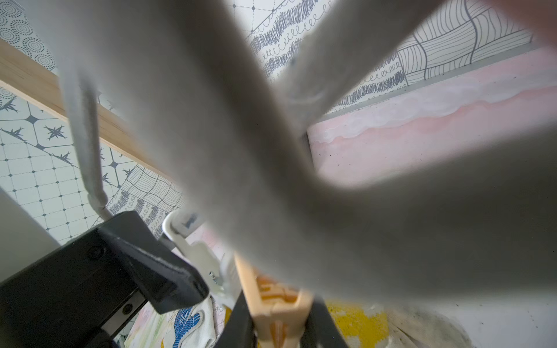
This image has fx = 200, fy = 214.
From the camera's point of view, how much farther is the surface at (139, 204) than the surface at (380, 83), in cm?
Answer: 29.4cm
Is the surface at (52, 141) nearer the camera than the surface at (443, 115) is? Answer yes or no.
Answer: no
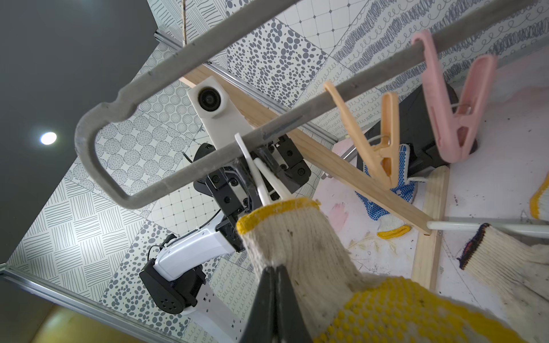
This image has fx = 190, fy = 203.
From the camera's point of view, how much farther is the surface at (224, 105) than the surface at (328, 91), in cm?
Answer: 8.5cm
Is the surface at (326, 109) nearer the camera than the surface at (423, 158) is? Answer yes or no.
Answer: yes
